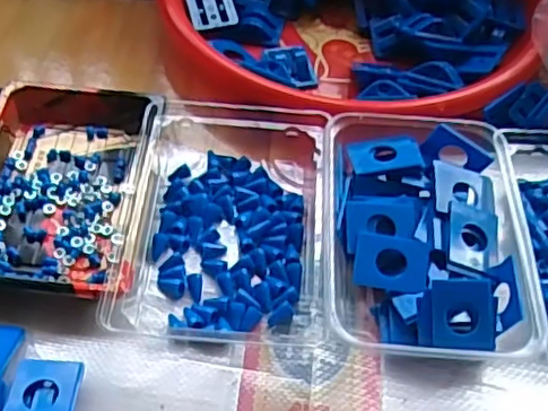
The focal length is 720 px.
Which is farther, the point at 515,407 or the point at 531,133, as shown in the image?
the point at 531,133

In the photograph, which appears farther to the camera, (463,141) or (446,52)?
(446,52)

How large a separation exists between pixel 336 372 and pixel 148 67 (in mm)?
283

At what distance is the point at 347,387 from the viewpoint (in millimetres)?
384

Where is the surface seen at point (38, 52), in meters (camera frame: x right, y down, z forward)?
(-0.184, -0.120, 0.556)

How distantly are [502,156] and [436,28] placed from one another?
0.417 ft

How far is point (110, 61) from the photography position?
551 mm

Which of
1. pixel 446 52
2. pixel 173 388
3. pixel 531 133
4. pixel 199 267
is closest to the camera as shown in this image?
pixel 173 388

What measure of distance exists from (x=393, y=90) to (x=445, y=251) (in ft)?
0.44

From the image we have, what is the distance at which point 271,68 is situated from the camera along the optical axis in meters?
0.50

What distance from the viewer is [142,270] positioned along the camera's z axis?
0.42 metres

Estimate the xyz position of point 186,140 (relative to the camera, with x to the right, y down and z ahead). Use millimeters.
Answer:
(-61, -45, 500)

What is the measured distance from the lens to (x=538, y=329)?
0.37 meters

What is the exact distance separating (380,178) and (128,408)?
0.20m

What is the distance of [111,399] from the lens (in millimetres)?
371

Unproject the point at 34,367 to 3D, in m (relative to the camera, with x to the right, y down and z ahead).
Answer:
(-0.124, 0.084, 0.366)

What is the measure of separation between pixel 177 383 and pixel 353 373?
0.10m

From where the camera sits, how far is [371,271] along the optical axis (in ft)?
1.35

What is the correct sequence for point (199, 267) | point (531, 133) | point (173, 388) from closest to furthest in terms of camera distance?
1. point (173, 388)
2. point (199, 267)
3. point (531, 133)

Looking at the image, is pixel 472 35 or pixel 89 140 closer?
pixel 89 140

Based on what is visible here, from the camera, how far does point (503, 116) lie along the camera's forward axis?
49.4cm

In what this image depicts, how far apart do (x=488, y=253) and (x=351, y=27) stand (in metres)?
0.24

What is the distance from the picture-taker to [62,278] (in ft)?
1.36
